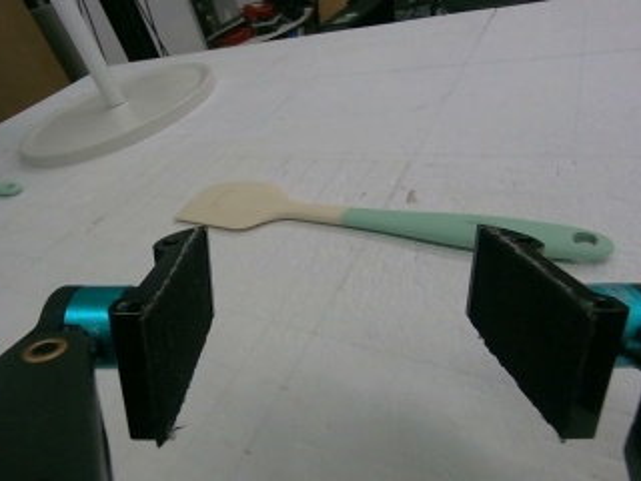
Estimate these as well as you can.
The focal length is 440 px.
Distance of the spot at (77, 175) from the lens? roughly 35 cm
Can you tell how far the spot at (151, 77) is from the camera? roughly 49 cm
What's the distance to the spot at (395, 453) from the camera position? roughly 12 cm
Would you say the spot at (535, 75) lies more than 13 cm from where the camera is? yes
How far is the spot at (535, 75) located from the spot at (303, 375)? roughly 24 cm
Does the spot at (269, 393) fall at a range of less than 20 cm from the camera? yes
